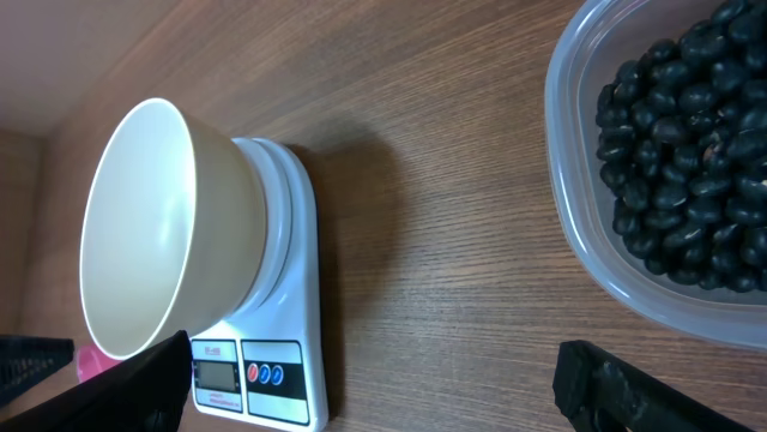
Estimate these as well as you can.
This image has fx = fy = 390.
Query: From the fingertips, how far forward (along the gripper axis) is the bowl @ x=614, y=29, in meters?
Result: About 0.070 m.
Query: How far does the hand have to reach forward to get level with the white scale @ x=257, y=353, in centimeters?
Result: About 14.2 cm.
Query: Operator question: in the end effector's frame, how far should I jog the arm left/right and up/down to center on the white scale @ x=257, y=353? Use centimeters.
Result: 9.0 cm left, 13.7 cm down.
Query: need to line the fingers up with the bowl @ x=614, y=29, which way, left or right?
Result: Right.
